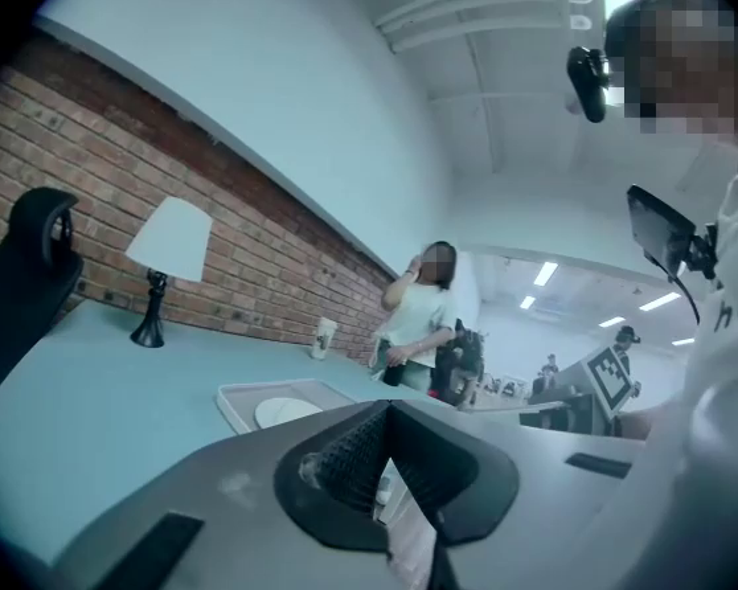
<question>Tell me the distance from the camera to pixel (404, 310).</question>
<answer>The picture puts pixel (404, 310) at a depth of 1.06 m.</answer>
<question>Need depth of pixel (228, 177) from the camera.</question>
<answer>Pixel (228, 177) appears at a camera distance of 0.65 m.</answer>
<question>What distance separates pixel (479, 168) from the camera?</question>
<answer>The z-distance from the camera to pixel (479, 168) is 2.01 m.</answer>
<question>Pixel (443, 225) and pixel (388, 222): which one is nearer to the camera?</question>
<answer>Of pixel (443, 225) and pixel (388, 222), the lower depth value goes to pixel (388, 222).</answer>
<question>How long would a straight line from pixel (404, 310) to pixel (388, 222) be?</question>
<answer>The actual distance between pixel (404, 310) and pixel (388, 222) is close to 0.63 m.</answer>
<question>So which is further, pixel (335, 285) or pixel (332, 209)?</question>
<answer>Measured from the camera, the farther of pixel (335, 285) and pixel (332, 209) is pixel (335, 285).</answer>
<question>Tell me how far it is between pixel (335, 285) and pixel (479, 168).</question>
<answer>The segment joining pixel (335, 285) and pixel (479, 168) has a length of 2.27 m.</answer>
